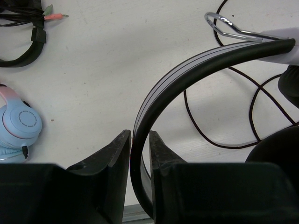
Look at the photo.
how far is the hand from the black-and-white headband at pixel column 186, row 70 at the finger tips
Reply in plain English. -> It measures 6.9 cm.
